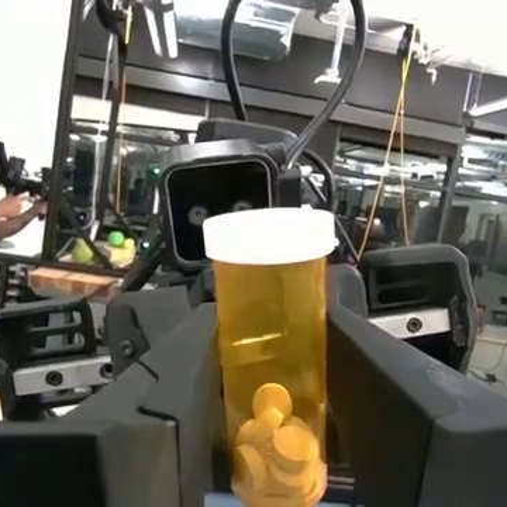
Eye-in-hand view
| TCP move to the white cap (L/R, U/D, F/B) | Left by 0.00 m, up by 0.03 m and back by 0.01 m. |
